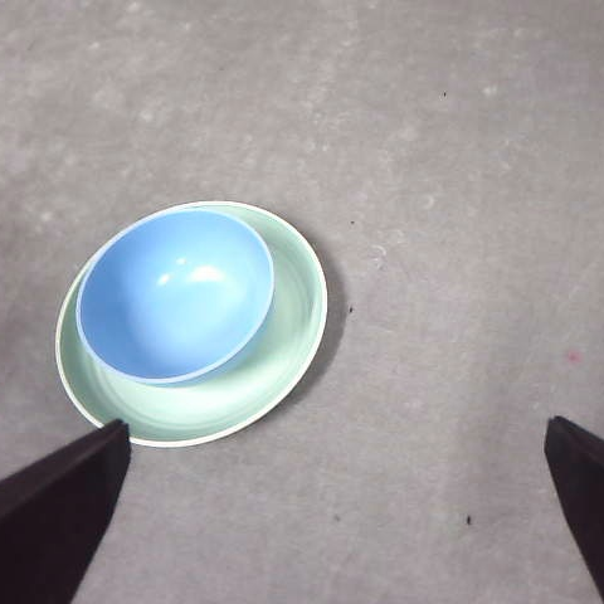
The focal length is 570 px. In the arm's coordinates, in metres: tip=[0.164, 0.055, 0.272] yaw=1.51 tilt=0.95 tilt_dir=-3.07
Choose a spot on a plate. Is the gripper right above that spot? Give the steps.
Plate: pixel (291, 340)
Spot straight below the gripper: (409, 581)
Gap right in the picture ~ -0.078 m
Gap up in the picture ~ 0.161 m
Picture right, in the arm's axes = (cos(yaw), sin(yaw)) = (cos(1.51), sin(1.51)) = (0.061, 0.998)
Picture up, in the arm's axes = (-sin(yaw), cos(yaw)) = (-0.998, 0.061)
Move = gap right * picture right + gap up * picture up = -0.078 * (0.061, 0.998) + 0.161 * (-0.998, 0.061) = (-0.165, -0.068) m
New position = tip + move = (0.164, 0.055) + (-0.165, -0.068) = (-0.001, -0.013) m
Distance to move = sqrt((-0.165)**2 + (-0.068)**2) = 0.178 m
Lined up (within 0.02 m)? 0.178 >= 0.02, so no
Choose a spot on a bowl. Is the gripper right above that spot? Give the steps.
Bowl: pixel (178, 293)
Spot straight below the gripper: (409, 581)
Gap right in the picture ~ -0.170 m
Gap up in the picture ~ 0.204 m
Picture right, in the arm's axes = (cos(yaw), sin(yaw)) = (cos(1.51), sin(1.51)) = (0.061, 0.998)
Picture up, in the arm's axes = (-sin(yaw), cos(yaw)) = (-0.998, 0.061)
Move = gap right * picture right + gap up * picture up = -0.170 * (0.061, 0.998) + 0.204 * (-0.998, 0.061) = (-0.214, -0.157) m
New position = tip + move = (0.164, 0.055) + (-0.214, -0.157) = (-0.050, -0.102) m
Distance to move = sqrt((-0.214)**2 + (-0.157)**2) = 0.265 m
Lined up (within 0.02 m)? 0.265 >= 0.02, so no
